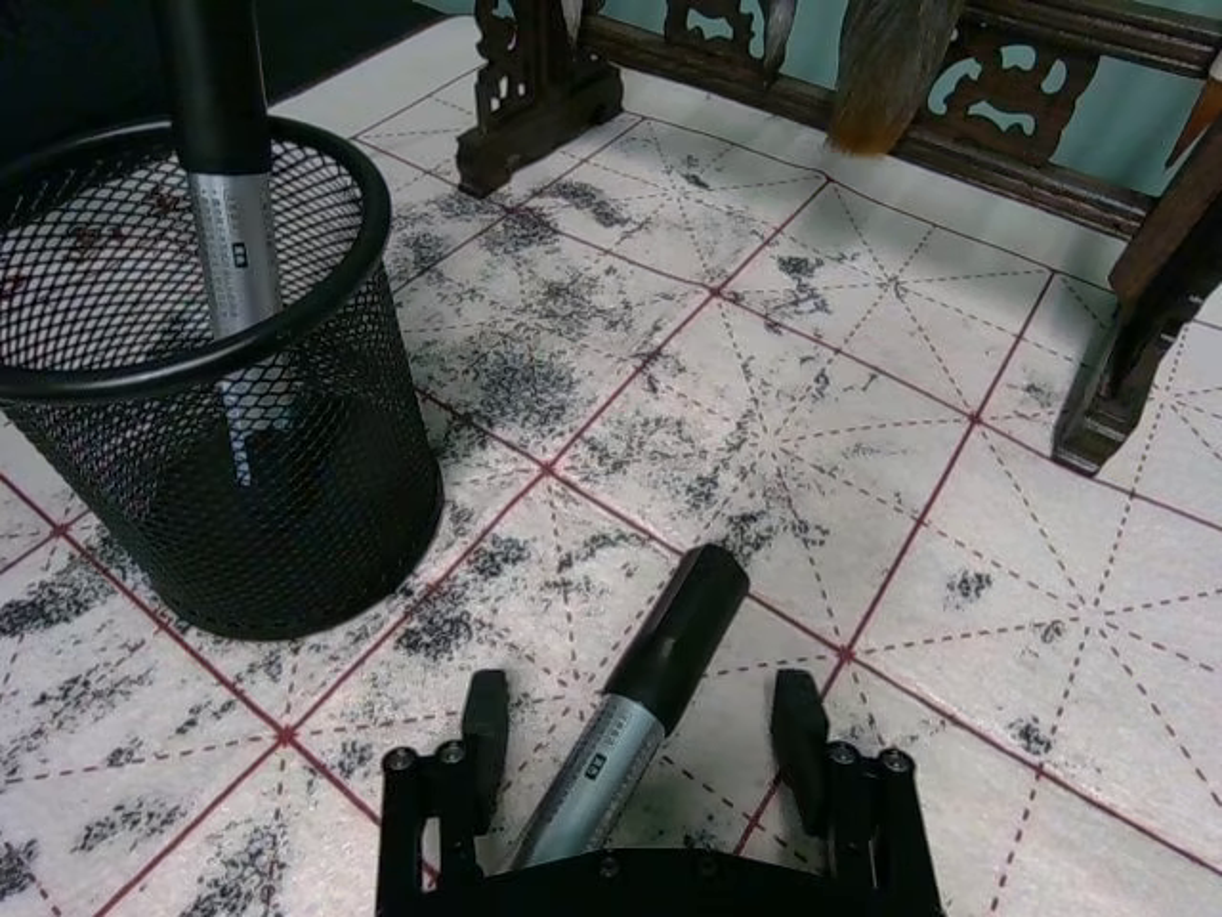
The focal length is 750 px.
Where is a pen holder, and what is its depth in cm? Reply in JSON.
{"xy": [212, 409], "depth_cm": 13.4}
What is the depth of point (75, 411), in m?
0.13
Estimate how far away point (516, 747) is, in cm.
17.9
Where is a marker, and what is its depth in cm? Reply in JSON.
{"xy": [640, 698], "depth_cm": 17.1}
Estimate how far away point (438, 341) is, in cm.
26.6
